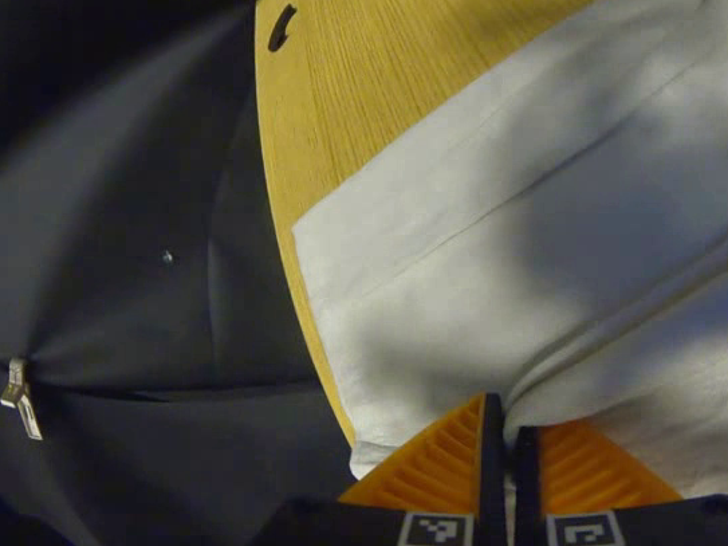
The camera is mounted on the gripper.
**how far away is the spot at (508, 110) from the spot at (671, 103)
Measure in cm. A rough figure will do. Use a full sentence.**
Going straight from the spot at (671, 103) to the spot at (508, 110) covers 6 cm.

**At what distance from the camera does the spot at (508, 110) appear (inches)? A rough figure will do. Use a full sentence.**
The z-distance from the camera to the spot at (508, 110) is 5 in.

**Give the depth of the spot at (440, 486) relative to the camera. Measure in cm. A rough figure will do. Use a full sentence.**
In camera coordinates, the spot at (440, 486) has a depth of 9 cm.

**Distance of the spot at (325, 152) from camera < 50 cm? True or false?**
true

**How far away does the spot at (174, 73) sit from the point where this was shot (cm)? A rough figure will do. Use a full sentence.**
Along the camera's viewing axis, the spot at (174, 73) is 40 cm out.

